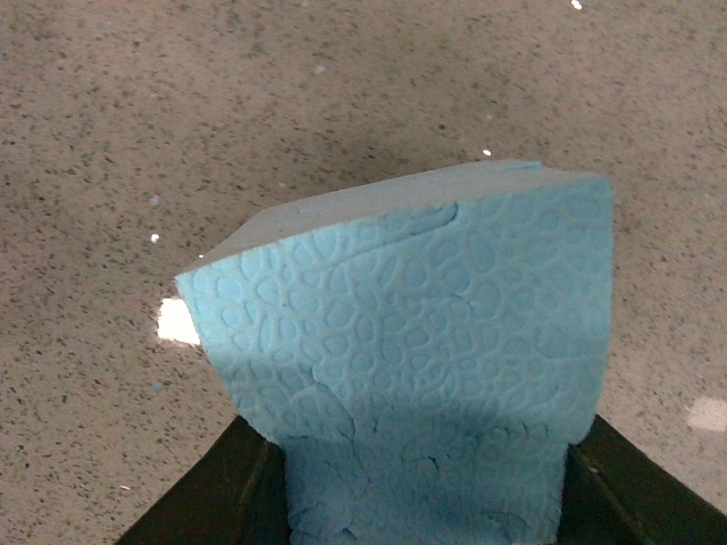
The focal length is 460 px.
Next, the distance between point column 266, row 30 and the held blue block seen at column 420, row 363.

0.192 m.

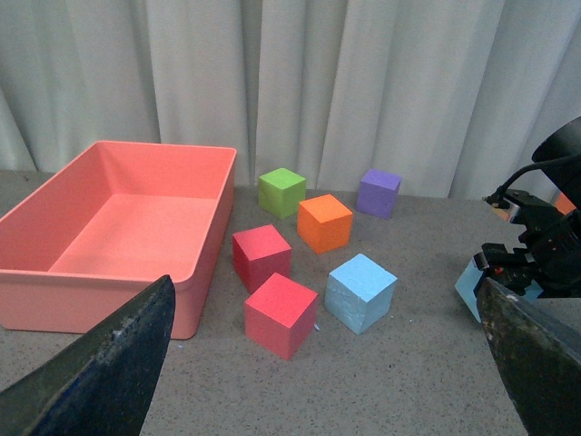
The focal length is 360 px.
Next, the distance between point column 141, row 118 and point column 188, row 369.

0.482 m.

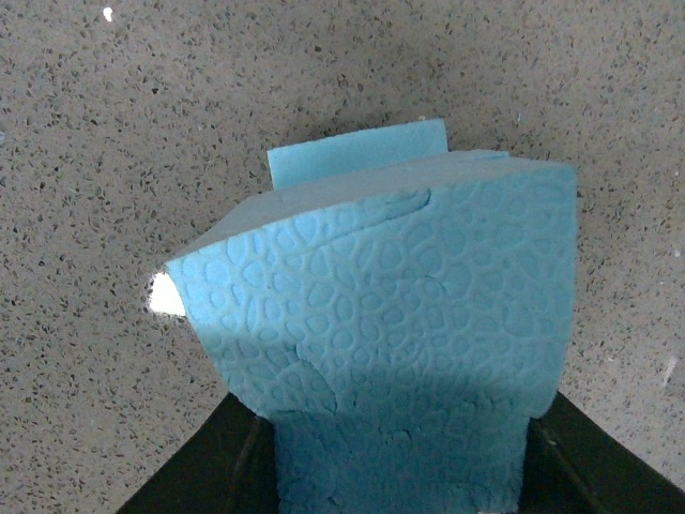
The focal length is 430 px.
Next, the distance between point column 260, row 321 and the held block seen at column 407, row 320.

0.023 m.

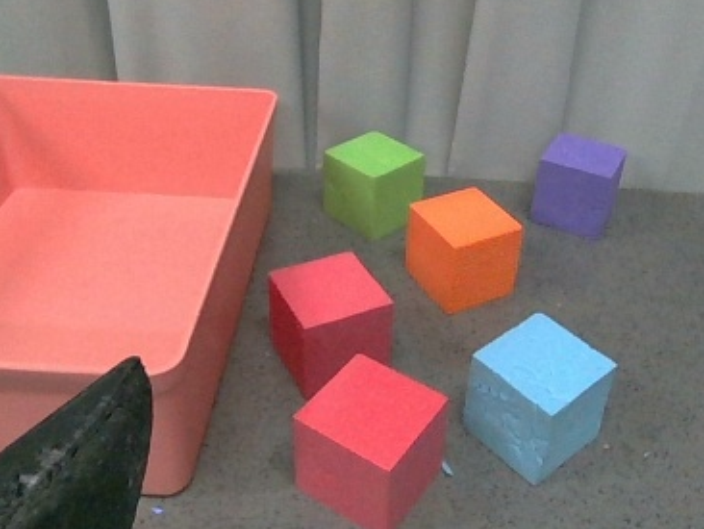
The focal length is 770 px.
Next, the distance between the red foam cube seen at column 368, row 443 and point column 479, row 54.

0.386 m.

